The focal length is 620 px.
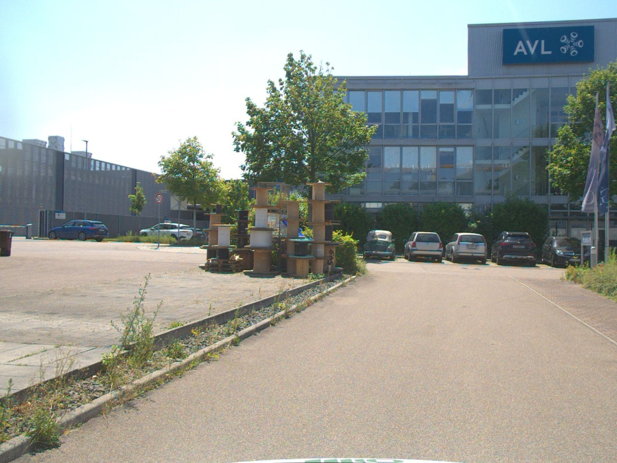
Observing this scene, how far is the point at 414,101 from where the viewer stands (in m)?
41.8

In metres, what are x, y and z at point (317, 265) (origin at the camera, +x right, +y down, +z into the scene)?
(0.28, 1.03, 19.80)

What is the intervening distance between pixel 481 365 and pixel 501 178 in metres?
37.5

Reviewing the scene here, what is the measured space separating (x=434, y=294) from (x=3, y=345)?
1070 cm

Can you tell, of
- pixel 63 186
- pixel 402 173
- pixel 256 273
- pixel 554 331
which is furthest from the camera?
pixel 63 186

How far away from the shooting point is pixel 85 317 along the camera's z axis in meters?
9.74

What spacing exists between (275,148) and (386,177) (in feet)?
39.4

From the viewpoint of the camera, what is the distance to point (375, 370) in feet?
23.3

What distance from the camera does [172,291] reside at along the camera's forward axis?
13.9 m

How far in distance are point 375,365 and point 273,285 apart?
8797 mm

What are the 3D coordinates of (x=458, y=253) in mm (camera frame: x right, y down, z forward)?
(7655, 1079, 31606)

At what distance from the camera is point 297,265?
783 inches

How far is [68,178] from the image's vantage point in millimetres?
70312

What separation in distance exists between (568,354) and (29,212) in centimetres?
6461

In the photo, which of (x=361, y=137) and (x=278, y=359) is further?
(x=361, y=137)

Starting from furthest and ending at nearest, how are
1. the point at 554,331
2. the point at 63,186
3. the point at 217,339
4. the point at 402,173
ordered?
1. the point at 63,186
2. the point at 402,173
3. the point at 554,331
4. the point at 217,339

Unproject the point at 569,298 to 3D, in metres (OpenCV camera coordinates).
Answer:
(6.34, 1.55, 15.00)

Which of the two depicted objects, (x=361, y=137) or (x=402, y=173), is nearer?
(x=361, y=137)

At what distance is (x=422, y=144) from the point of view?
41401 mm

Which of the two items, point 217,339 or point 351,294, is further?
point 351,294

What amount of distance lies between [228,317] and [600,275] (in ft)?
39.7

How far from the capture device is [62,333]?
26.0ft

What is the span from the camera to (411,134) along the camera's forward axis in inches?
1669
